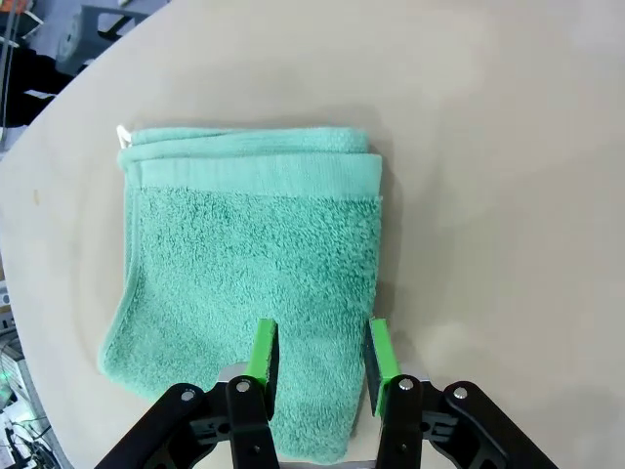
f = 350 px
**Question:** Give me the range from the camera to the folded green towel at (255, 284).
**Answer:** Approx. 16.6 cm

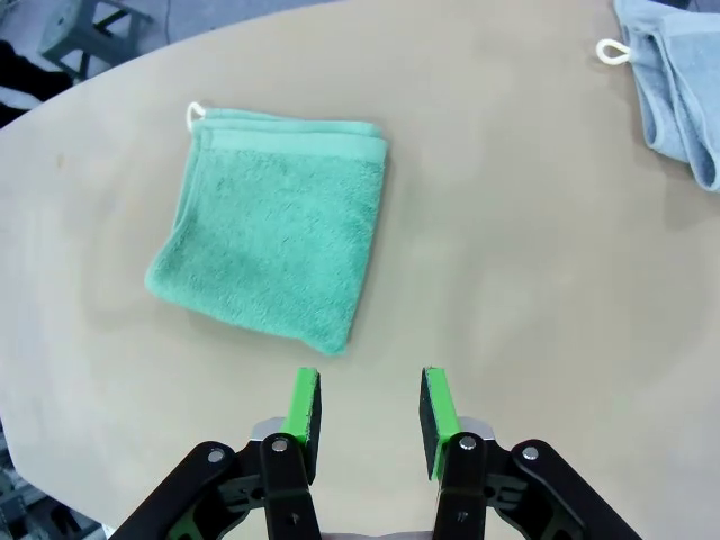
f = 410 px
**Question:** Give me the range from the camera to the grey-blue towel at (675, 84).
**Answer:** Approx. 23.0 cm

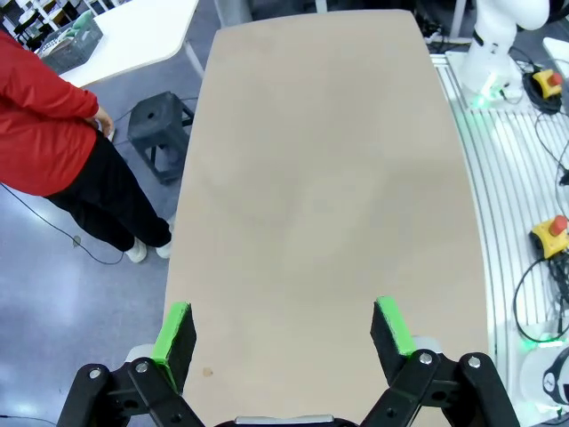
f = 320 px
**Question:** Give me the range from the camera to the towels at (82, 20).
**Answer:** Approx. 98.1 cm

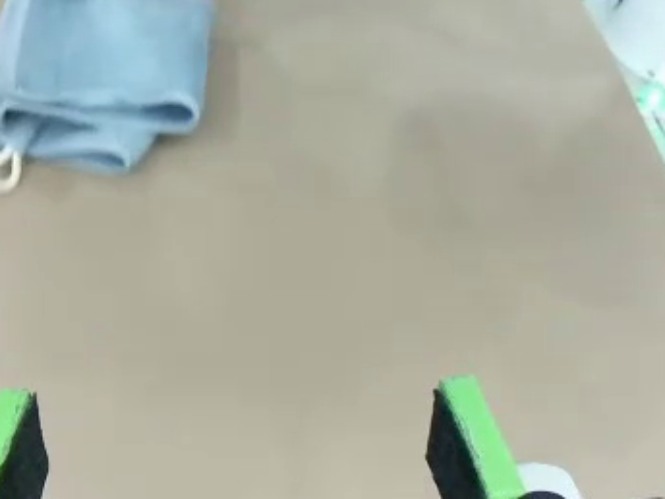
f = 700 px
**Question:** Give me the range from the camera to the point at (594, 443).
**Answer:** Approx. 39.1 cm

